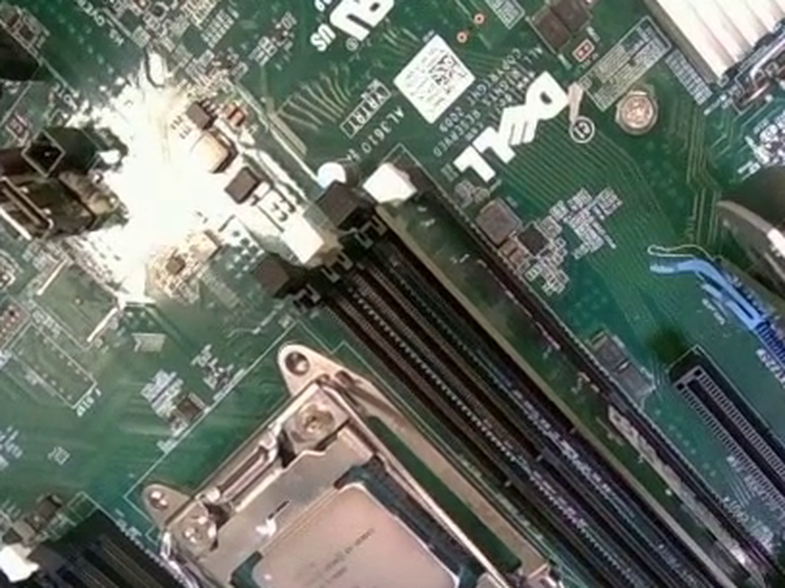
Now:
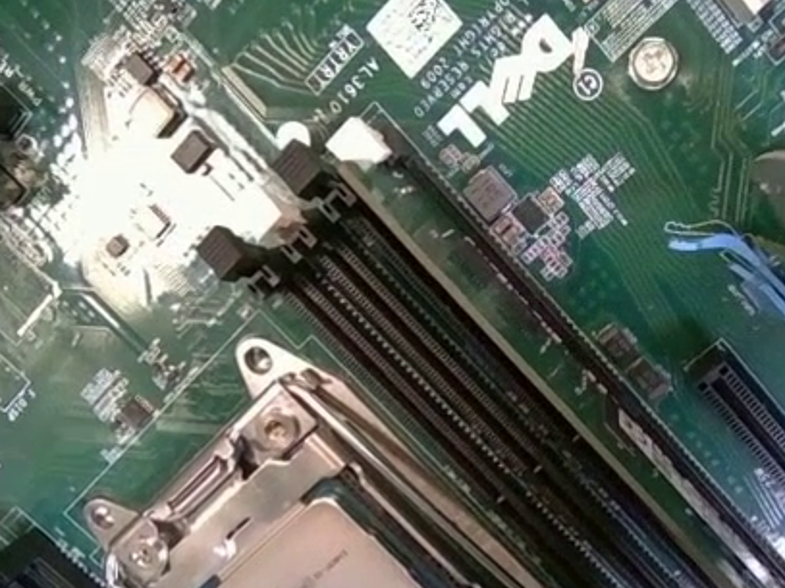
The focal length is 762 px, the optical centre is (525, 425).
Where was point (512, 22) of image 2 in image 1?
[517, 77]
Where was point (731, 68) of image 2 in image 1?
[703, 117]
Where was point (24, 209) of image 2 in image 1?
[95, 233]
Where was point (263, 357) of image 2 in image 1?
[301, 361]
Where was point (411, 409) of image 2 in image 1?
[431, 405]
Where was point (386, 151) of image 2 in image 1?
[413, 189]
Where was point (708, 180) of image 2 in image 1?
[684, 210]
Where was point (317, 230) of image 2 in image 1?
[351, 253]
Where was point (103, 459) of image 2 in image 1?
[159, 450]
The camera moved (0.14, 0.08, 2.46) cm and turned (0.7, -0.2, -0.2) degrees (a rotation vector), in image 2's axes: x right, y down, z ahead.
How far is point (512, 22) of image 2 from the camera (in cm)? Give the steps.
Match in image 1: (517, 77)
Lens distortion: small
Corrected for the turn = (517, 77) rotated by (-0.7, 0.2, 0.2) degrees = (521, 88)
Shift in y = 88 - 22 = 66 px
Pixels from centre = 88 - 425 = -337 px
Depth = (focal length · move down - pixels from centre · move ahead) / shift = (762 · 0.08 - (-337) · 2.46) / 66 = (60.96 - (-829.02)) / 66 = 889.98 / 66 = 13.5 cm
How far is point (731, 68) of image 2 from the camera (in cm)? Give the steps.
Match in image 1: (703, 117)
Lens distortion: small
Corrected for the turn = (703, 117) rotated by (-0.7, 0.2, 0.2) degrees = (706, 128)
Shift in y = 128 - 68 = 60 px
Pixels from centre = 128 - 425 = -297 px
Depth = (focal length · move down - pixels from centre · move ahead) / shift = (762 · 0.08 - (-297) · 2.46) / 60 = (60.96 - (-730.62)) / 60 = 791.58 / 60 = 13.2 cm
